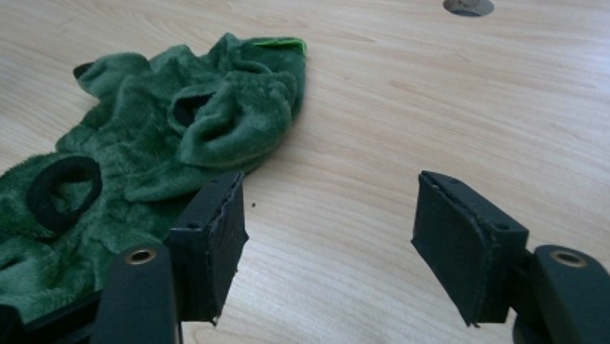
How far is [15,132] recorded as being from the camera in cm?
25.5

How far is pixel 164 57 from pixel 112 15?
167mm

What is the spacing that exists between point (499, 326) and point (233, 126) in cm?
16.9

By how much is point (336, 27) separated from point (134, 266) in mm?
314

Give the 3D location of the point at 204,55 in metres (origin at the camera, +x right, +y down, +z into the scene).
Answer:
(-0.088, -0.102, 0.281)

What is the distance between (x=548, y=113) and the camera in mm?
231

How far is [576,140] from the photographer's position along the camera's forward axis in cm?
21.4

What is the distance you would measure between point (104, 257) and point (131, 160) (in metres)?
0.059

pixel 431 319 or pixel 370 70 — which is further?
pixel 370 70

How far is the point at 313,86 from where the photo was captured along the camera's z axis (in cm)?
26.6

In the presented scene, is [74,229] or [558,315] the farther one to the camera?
[74,229]

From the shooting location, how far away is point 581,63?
10.39 inches

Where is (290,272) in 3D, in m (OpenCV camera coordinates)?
(-0.008, 0.053, 0.170)

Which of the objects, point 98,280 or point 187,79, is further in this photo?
point 187,79

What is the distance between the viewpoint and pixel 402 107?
24.4cm

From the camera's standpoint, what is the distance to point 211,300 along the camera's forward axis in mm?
72

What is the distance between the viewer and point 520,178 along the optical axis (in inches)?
7.78

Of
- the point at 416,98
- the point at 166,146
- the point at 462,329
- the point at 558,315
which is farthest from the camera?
the point at 416,98

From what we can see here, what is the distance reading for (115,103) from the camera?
232 millimetres

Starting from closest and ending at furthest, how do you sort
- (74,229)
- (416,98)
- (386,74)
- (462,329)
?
(462,329)
(74,229)
(416,98)
(386,74)

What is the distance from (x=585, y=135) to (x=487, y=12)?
173 millimetres

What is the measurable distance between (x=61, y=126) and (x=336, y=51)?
0.240 meters

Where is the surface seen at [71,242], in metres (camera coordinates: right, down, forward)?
(-0.122, 0.037, 0.167)
